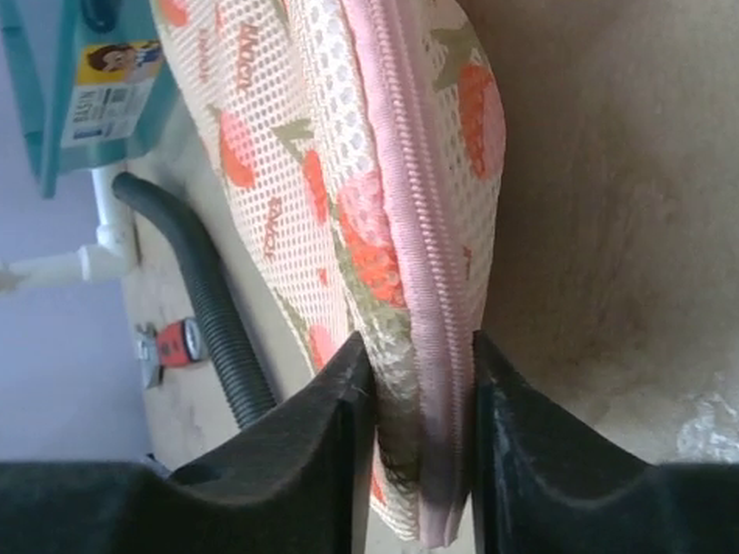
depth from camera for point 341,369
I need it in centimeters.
11.7 centimetres
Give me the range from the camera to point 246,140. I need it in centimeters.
21.1 centimetres
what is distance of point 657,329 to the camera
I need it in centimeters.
15.9 centimetres
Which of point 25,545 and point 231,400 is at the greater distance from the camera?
Point 231,400
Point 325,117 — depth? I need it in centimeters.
11.8 centimetres
